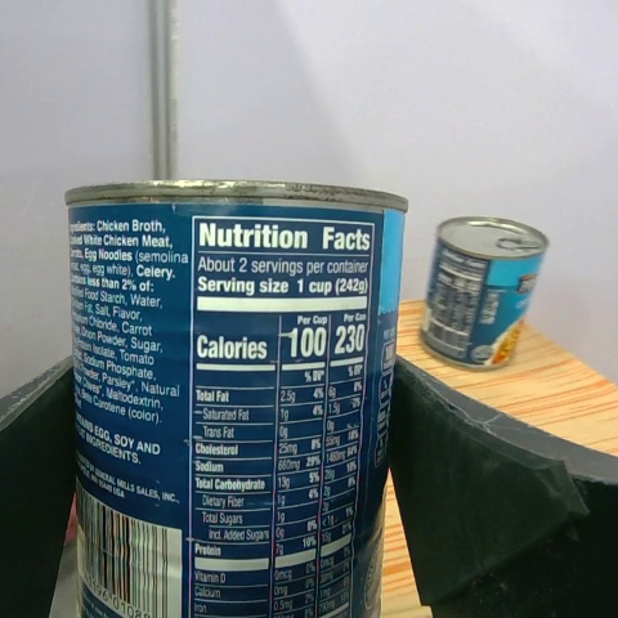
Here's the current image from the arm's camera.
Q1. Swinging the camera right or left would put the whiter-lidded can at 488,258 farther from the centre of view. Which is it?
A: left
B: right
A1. A

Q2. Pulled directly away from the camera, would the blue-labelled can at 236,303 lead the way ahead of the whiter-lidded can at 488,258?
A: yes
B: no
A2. B

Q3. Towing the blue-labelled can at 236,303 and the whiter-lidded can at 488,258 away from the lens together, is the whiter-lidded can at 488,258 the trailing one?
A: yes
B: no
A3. B

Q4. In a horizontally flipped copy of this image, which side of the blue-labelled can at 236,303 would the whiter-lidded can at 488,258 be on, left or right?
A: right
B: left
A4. B

